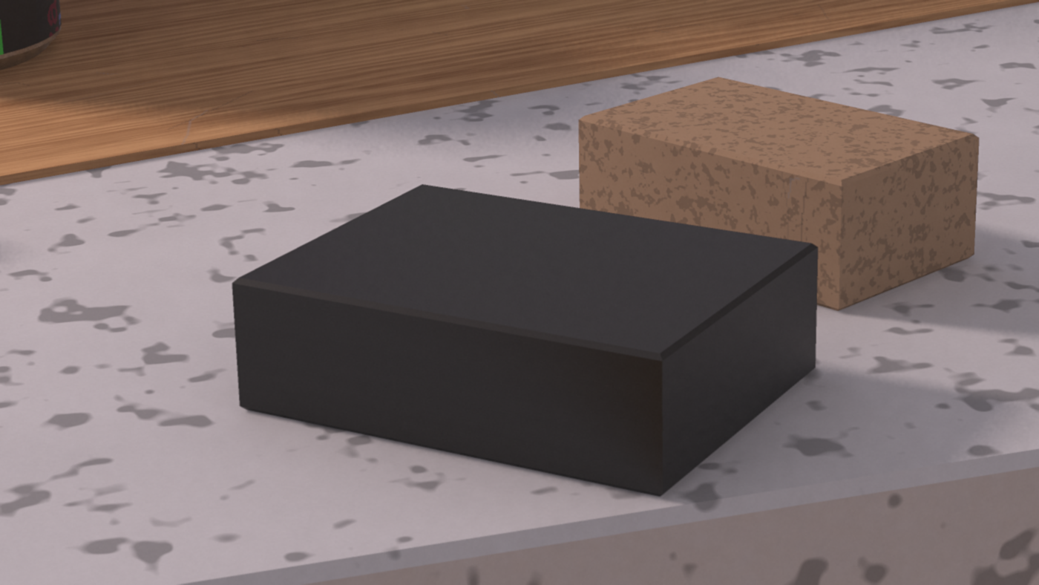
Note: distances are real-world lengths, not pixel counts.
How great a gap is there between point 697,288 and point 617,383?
0.029m

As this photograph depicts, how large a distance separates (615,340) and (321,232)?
13.4 cm

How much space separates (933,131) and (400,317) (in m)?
0.127

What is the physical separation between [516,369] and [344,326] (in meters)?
0.030

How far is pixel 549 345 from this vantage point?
0.360 meters

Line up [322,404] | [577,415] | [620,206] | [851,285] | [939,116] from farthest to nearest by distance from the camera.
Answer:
[939,116], [620,206], [851,285], [322,404], [577,415]

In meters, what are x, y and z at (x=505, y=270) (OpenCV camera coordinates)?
(-0.002, -0.003, 0.387)

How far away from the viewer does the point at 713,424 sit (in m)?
0.371

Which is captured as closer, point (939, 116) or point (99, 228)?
point (99, 228)

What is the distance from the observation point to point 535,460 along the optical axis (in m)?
0.368

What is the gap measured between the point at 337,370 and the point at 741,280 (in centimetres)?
6.4

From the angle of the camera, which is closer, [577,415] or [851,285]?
[577,415]

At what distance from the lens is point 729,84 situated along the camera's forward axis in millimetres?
485

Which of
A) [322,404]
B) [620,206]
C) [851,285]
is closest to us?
[322,404]

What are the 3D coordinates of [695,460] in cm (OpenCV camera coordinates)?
(2.6, 2.5, 36.7)

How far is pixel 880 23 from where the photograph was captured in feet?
2.048

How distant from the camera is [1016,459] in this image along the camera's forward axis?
1.219 ft

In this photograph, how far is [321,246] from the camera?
1.313 ft

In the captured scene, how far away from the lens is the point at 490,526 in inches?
13.82

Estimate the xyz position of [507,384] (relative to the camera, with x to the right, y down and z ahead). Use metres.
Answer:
(-0.002, 0.014, 0.366)

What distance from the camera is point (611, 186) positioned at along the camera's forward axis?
1.521 ft

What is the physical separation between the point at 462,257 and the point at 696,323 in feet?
0.156

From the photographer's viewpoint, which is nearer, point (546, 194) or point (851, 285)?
point (851, 285)
